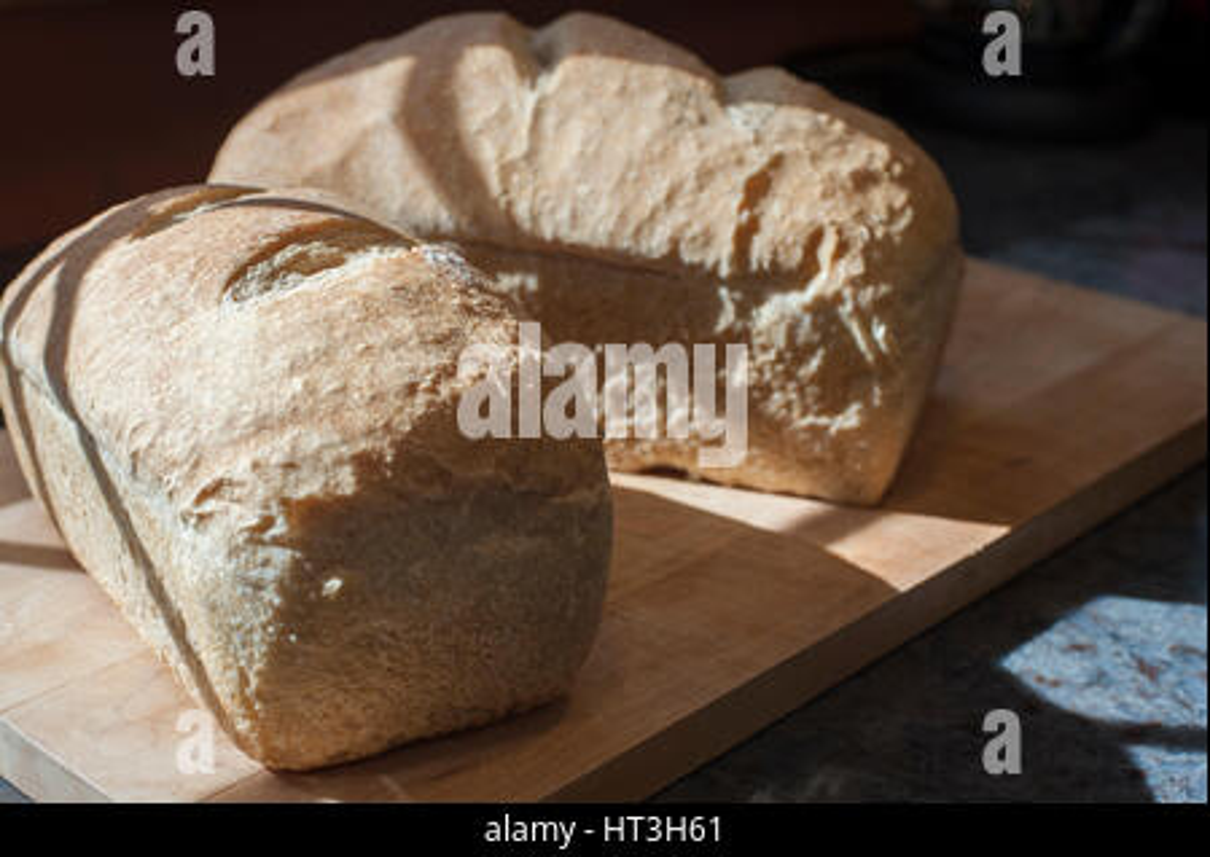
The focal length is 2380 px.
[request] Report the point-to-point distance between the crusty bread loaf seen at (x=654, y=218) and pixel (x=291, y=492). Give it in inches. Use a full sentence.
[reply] Measured point to point, the crusty bread loaf seen at (x=654, y=218) and pixel (x=291, y=492) are 7.4 inches apart.
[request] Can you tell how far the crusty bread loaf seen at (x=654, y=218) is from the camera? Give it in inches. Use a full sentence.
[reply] The scene depth at the crusty bread loaf seen at (x=654, y=218) is 28.3 inches.
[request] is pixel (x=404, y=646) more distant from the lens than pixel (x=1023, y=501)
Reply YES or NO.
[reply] NO
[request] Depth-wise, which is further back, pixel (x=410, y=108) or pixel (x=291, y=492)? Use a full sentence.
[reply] When pixel (x=410, y=108) and pixel (x=291, y=492) are compared by camera distance, the farther is pixel (x=410, y=108).
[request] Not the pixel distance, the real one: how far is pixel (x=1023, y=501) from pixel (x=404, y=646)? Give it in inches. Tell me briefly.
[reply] The Euclidean distance from pixel (x=1023, y=501) to pixel (x=404, y=646) measures 9.4 inches.
